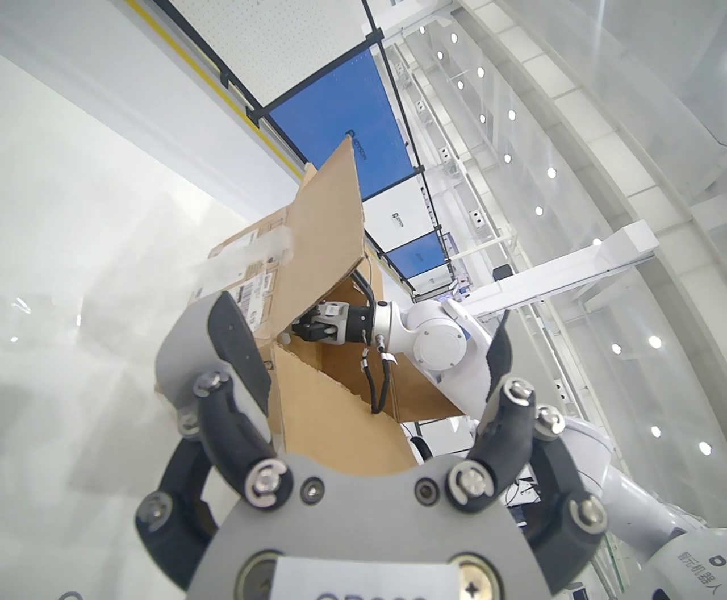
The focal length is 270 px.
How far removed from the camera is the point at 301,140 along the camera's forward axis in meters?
2.553

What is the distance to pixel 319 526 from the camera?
0.052 m

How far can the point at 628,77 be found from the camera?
348.4cm

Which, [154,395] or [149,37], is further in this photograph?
[149,37]

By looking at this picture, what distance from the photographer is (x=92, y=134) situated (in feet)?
0.987

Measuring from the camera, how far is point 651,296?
14.333ft

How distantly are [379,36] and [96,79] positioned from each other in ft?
6.077

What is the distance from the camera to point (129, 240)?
0.307m

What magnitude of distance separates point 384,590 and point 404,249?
4715mm

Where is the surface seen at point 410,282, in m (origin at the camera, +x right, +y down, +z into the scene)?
(0.863, -0.387, 5.834)

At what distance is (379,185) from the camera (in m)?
3.299

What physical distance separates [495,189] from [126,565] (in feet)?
23.791

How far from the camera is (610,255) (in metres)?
4.369

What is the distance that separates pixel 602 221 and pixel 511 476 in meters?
6.180

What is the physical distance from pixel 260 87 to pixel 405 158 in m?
1.579

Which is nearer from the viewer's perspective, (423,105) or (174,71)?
(174,71)

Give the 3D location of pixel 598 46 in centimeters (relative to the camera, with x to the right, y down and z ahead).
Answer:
(348.4, -388.3, 362.1)

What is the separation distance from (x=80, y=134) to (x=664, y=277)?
639.4 centimetres

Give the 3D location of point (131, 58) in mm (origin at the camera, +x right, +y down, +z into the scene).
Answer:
(-1198, -1209, 1216)

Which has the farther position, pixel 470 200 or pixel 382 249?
pixel 470 200

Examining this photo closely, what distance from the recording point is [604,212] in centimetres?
452.8

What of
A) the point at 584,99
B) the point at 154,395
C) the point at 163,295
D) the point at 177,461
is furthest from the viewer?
the point at 584,99

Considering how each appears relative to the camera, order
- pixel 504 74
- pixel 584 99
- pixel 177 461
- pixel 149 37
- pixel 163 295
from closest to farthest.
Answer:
pixel 177 461
pixel 163 295
pixel 149 37
pixel 584 99
pixel 504 74
